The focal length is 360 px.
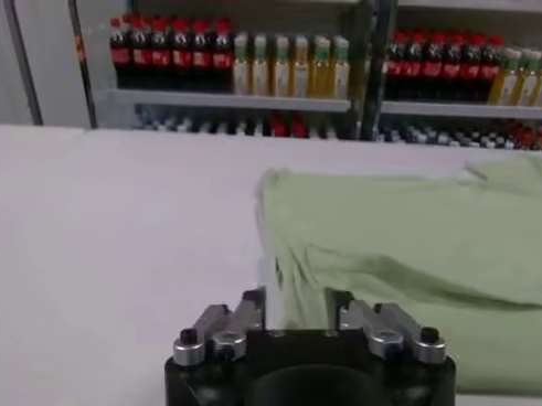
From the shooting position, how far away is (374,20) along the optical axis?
113.4 centimetres

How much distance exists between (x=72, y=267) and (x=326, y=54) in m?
1.175

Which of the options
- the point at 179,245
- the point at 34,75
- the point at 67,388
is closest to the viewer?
the point at 67,388

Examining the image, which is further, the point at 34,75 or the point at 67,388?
the point at 34,75

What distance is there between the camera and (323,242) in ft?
1.309

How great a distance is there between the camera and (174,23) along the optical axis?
1276 mm

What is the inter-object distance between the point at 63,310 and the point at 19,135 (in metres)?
0.464

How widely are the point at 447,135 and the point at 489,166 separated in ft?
3.413

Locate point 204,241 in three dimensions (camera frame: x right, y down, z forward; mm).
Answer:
(-74, 42, 404)

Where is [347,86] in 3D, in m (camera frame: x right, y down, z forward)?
(0.280, -0.426, 1.322)

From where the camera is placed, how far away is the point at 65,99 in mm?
1997

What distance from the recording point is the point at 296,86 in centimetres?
132.8

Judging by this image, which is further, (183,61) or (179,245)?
(183,61)

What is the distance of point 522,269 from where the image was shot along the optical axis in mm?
372

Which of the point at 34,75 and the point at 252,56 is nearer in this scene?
the point at 252,56

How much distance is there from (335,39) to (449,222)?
108.7 centimetres

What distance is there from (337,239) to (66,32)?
6.663ft

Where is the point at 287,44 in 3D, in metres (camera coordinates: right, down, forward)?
(0.059, -0.561, 1.282)

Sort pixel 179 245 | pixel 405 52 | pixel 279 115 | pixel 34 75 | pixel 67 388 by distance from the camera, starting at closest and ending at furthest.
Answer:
pixel 67 388, pixel 179 245, pixel 405 52, pixel 279 115, pixel 34 75

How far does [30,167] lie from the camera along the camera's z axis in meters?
0.537

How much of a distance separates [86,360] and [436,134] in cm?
157.3

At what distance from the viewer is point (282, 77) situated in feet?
4.314

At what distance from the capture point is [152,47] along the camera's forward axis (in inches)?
50.23
